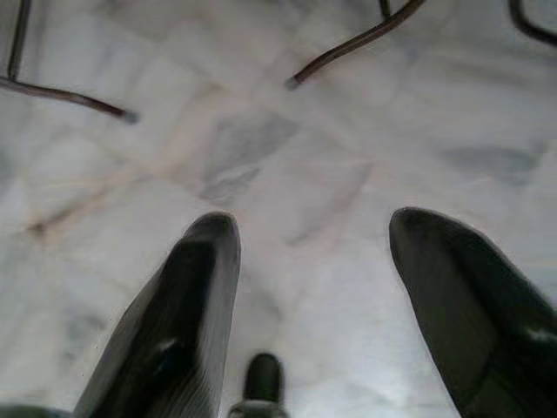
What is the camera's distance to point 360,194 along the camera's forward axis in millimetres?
733

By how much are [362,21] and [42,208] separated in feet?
2.830

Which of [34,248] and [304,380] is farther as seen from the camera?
[34,248]

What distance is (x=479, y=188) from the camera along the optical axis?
0.772m

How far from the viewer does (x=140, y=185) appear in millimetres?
774

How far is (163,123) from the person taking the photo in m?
0.806

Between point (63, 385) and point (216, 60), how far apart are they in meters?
0.747

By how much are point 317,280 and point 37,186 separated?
65.5 cm

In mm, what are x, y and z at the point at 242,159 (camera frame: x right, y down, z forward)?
(-78, -107, 769)

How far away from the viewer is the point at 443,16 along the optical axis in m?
0.854

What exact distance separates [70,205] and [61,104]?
0.848ft

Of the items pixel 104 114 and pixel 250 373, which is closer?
pixel 250 373

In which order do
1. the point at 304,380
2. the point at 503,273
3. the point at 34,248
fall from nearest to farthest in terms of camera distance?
the point at 503,273
the point at 304,380
the point at 34,248

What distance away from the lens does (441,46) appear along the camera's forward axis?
83.7 centimetres

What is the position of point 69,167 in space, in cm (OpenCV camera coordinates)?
(-47.4, -9.4, 79.6)

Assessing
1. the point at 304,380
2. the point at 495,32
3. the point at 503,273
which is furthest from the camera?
the point at 495,32

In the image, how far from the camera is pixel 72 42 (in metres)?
0.879

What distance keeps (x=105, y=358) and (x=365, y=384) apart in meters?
0.622

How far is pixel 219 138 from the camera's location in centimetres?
78.8

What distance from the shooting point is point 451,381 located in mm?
72

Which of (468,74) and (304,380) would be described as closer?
(304,380)

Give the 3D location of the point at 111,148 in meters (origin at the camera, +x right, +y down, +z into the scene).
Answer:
(-0.379, -0.138, 0.799)

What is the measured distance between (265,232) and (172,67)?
469 millimetres
